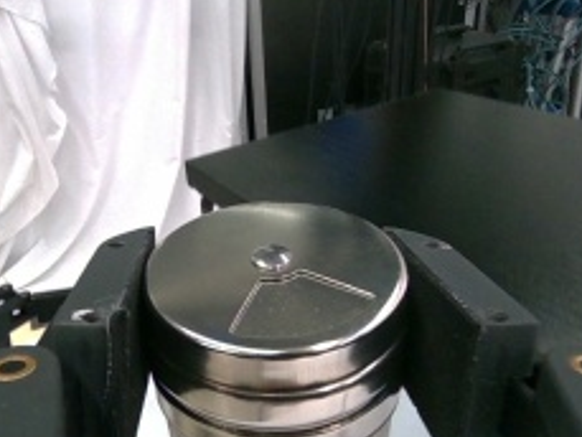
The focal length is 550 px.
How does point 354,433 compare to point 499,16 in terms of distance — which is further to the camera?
point 499,16

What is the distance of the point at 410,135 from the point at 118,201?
159.3 centimetres

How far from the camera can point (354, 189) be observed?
0.262 m

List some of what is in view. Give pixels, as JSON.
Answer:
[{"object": "shiny lid", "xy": [273, 285]}]

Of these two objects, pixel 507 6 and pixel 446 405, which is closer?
pixel 446 405

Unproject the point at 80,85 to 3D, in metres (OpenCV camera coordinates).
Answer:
(-0.646, -0.410, 1.635)

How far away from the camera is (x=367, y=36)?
6.912 ft

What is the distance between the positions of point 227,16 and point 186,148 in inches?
17.08

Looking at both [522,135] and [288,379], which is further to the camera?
[522,135]

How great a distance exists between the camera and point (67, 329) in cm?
6.7

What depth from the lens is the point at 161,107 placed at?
5.697ft

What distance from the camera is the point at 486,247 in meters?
0.213

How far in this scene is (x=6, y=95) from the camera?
1.486 m

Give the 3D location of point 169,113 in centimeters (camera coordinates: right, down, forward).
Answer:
(-39.2, -33.7, 174.3)

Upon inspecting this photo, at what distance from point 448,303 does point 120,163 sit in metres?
1.787

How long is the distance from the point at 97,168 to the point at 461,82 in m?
1.231

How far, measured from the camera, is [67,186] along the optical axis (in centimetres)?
170.3

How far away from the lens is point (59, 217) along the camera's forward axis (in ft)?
5.659
